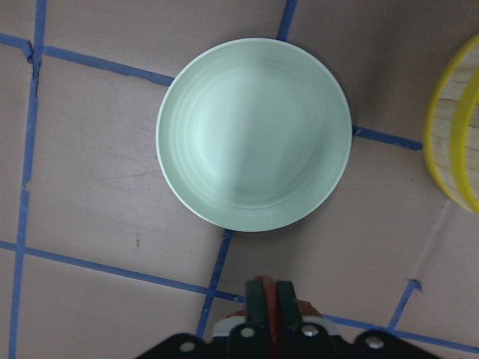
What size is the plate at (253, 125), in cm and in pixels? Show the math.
Real size ≈ 19.9 cm
Edges: (156, 134), (351, 134)
Size in pixels = 351 - 156 = 195 px
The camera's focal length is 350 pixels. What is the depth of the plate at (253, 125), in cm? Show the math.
Distance from the camera = focal length * real size / size in pixels = 350 * 19.9 / 195 = 35.7 cm
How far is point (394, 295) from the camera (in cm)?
44.0
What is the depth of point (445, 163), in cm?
33.9
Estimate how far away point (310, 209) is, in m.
0.377
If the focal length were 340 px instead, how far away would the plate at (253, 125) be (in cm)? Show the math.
Distance from the camera = focal length * real size / size in pixels = 340 * 19.9 / 195 = 34.7 cm
